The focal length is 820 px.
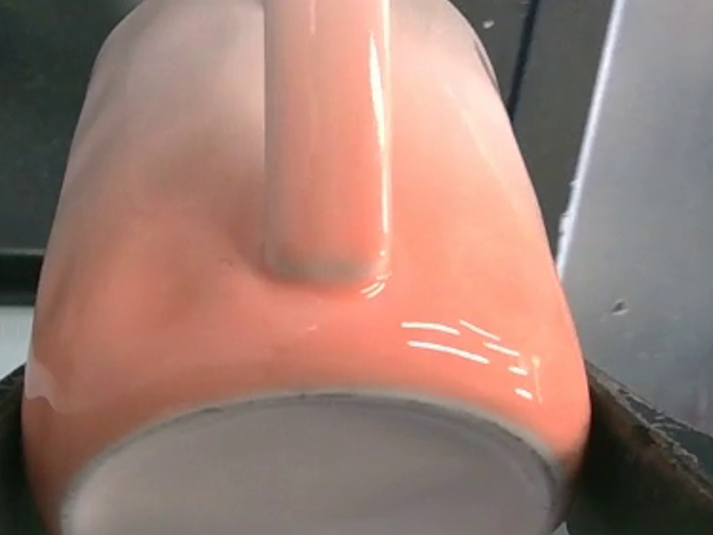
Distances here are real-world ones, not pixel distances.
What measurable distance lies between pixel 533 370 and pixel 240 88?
57 millimetres

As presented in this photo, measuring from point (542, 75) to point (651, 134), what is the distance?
10.7 cm

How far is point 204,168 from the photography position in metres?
0.109

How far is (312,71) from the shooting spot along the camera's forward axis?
0.306ft

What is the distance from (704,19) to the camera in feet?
1.722

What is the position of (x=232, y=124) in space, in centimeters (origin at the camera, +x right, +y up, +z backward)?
(-1.7, 2.0, -11.3)

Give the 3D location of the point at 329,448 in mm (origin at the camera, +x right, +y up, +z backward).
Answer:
(-3, -22, -101)

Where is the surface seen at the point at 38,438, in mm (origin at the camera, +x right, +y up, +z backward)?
(-41, -22, -104)

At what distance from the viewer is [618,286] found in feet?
1.698

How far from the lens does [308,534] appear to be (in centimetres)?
11.6

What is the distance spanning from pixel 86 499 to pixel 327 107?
0.191 ft

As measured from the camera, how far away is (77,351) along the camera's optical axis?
0.100m

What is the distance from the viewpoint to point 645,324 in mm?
540

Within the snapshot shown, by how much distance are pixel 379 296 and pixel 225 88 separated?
43mm

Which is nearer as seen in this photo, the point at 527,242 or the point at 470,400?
the point at 470,400

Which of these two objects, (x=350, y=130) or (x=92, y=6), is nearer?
(x=350, y=130)

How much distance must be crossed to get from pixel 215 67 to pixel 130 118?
0.015 meters

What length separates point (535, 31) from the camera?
0.436 meters

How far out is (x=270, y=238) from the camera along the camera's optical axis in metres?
0.095

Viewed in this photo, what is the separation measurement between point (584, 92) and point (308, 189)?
407mm

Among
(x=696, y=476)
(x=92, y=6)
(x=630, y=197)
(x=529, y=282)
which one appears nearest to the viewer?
(x=696, y=476)

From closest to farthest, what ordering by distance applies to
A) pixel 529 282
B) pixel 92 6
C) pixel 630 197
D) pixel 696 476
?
pixel 696 476 → pixel 529 282 → pixel 92 6 → pixel 630 197

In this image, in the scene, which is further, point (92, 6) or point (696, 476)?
point (92, 6)
